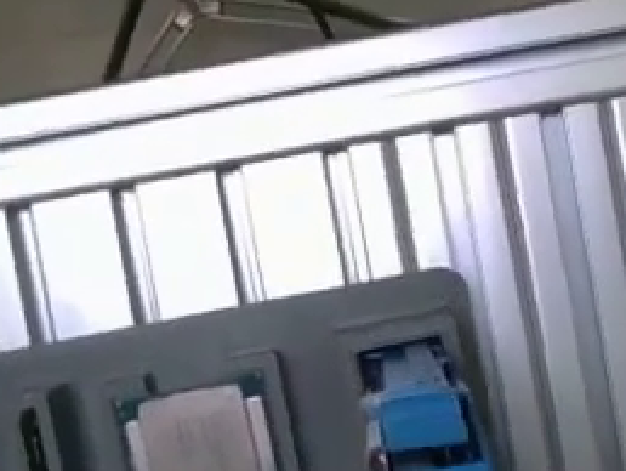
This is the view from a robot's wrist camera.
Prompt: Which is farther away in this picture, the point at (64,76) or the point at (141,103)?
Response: The point at (64,76).

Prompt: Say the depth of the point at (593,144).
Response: 34.7 cm.

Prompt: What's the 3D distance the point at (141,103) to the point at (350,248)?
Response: 9.2 cm.

